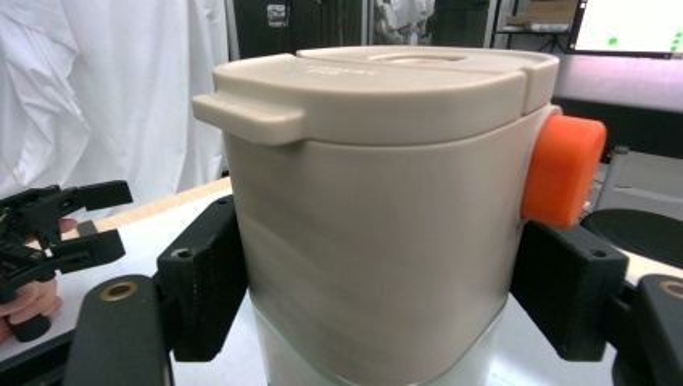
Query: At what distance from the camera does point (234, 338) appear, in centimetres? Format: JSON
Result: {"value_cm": 29.9}
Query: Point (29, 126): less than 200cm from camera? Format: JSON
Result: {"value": true}
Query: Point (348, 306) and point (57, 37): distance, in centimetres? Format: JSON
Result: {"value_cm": 169.0}
